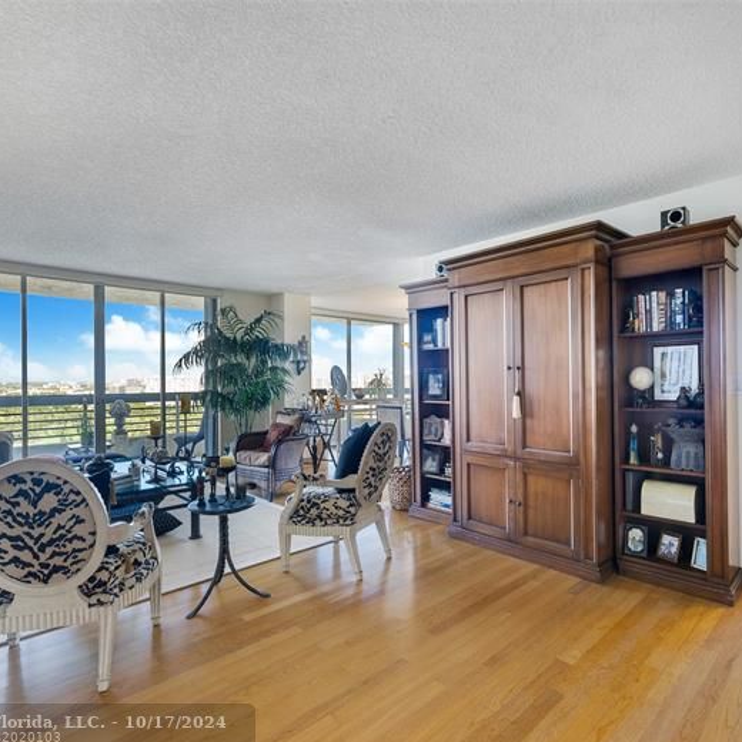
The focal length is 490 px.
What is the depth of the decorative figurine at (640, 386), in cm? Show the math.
Opposite edges: (640, 365), (640, 406)
True size ≈ 27.7 cm
Apparent size = 406 − 365 = 41 px
Depth = focal length × true size / apparent size = 490 × 27.7 / 41 = 331.0 cm
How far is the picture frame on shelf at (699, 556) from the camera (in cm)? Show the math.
Opposite edges: (698, 536), (698, 570)
True size ≈ 20.7 cm
Apparent size = 570 − 536 = 34 px
Depth = focal length × true size / apparent size = 490 × 20.7 / 34 = 298.3 cm
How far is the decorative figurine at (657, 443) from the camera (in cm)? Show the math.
Opposite edges: (657, 424), (658, 466)
True size ≈ 28.9 cm
Apparent size = √((658 − 657)² + (466 − 424)²) = 42 px
Depth = focal length × true size / apparent size = 490 × 28.9 / 42 = 337.2 cm
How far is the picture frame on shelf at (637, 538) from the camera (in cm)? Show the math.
Opposite edges: (635, 524), (635, 556)
True size ≈ 21.4 cm
Apparent size = 556 − 524 = 32 px
Depth = focal length × true size / apparent size = 490 × 21.4 / 32 = 327.7 cm
